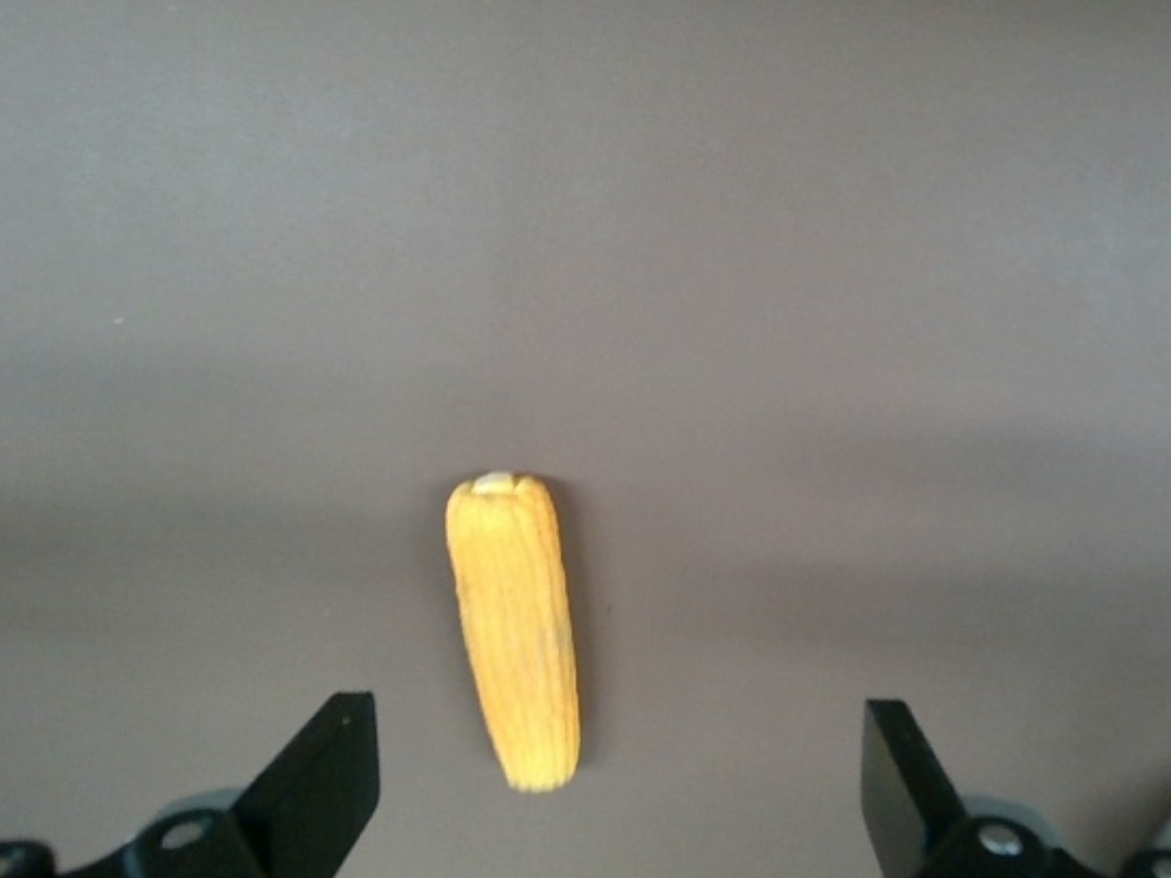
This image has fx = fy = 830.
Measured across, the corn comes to five centimetres.
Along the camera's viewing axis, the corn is thirty-seven centimetres out.
